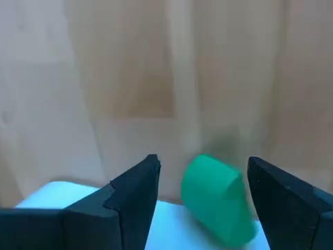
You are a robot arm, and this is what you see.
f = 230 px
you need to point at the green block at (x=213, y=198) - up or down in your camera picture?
down
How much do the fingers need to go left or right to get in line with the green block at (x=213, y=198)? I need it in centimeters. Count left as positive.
-0.4
